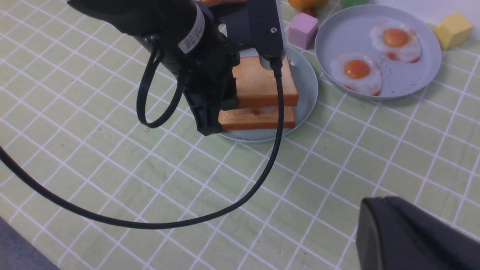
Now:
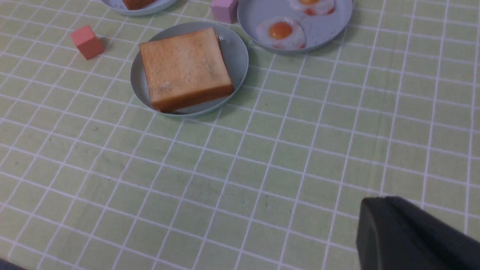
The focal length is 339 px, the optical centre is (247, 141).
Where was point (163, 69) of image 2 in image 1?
hidden
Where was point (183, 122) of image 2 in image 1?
[234, 145]
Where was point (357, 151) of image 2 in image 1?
hidden
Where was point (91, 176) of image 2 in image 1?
[132, 179]
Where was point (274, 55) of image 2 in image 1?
[344, 95]
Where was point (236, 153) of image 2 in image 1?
[283, 194]
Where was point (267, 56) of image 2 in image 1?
[337, 94]
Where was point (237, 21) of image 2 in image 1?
[313, 49]
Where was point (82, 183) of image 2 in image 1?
[121, 184]
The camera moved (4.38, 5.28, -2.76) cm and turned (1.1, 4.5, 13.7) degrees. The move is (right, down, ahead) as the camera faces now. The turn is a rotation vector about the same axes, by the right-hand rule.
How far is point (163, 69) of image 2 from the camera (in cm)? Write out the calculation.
In image 1: hidden, so can't triangulate
Depth ≈ 50.4 cm
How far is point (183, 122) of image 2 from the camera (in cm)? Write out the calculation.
In image 1: (234, 145)
Lens distortion: small
With the camera's turn undone = (234, 145) rotated by (-1.1, -4.5, -13.7) degrees = (210, 158)
Parallax in y = 158 - 122 = 36 px
Pixels from centre = 158 - 141 = 17 px
Depth = (focal length * move down - pixels from centre * move ahead) / parallax = (339 * 5.28 - 17 * (-2.76)) / 36 = (1789.92 - (-46.92)) / 36 = 1836.84 / 36 = 51.0 cm
